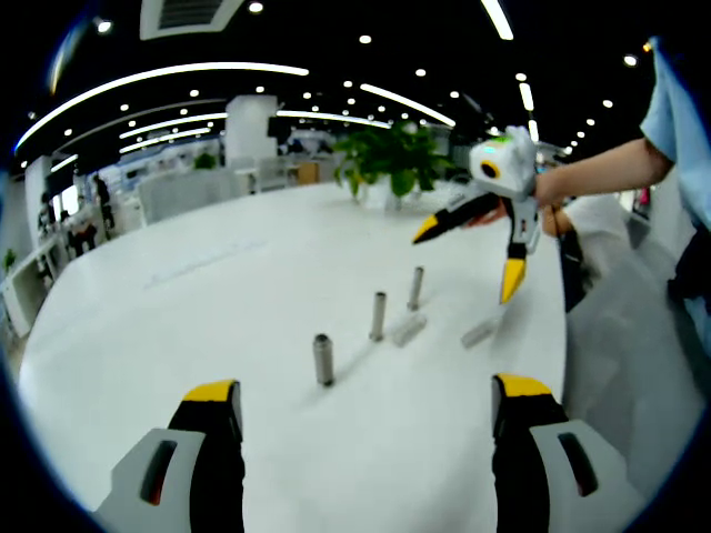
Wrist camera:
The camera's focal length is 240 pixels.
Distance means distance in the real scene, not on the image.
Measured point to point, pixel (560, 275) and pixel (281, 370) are 57.0 centimetres apart.
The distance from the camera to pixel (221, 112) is 385.3 centimetres.
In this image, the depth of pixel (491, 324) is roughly 26.1 centimetres.
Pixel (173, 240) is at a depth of 49.0 centimetres.
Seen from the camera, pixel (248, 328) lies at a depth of 25.1 centimetres.
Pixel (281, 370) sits 20.5 centimetres from the camera.
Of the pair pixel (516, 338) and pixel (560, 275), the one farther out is pixel (560, 275).
